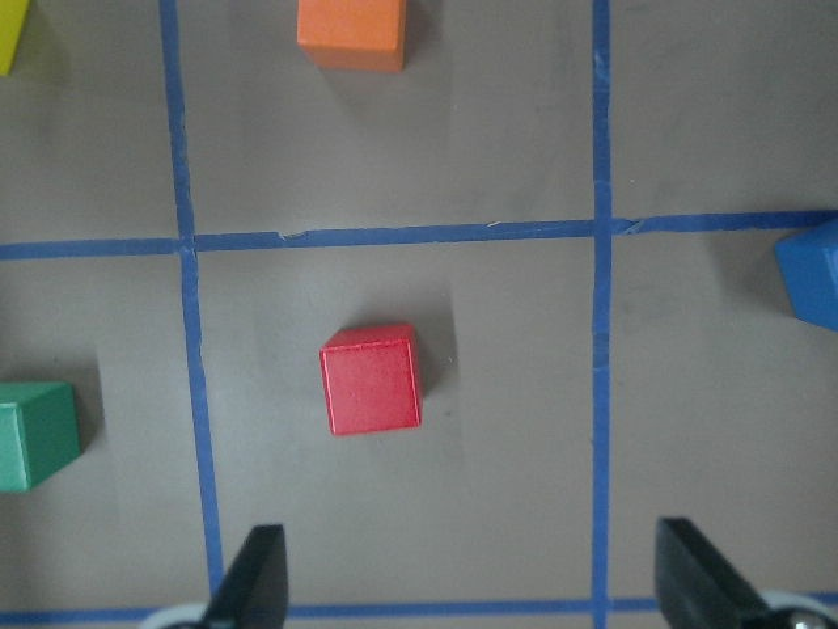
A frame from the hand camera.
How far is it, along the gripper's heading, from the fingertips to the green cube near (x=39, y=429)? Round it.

about 0.18 m

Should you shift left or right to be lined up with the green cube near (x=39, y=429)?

left

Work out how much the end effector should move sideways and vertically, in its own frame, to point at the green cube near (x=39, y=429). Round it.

0.23 m left and 0.03 m down

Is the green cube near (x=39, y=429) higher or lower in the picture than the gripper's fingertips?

higher

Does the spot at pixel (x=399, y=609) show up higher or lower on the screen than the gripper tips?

lower

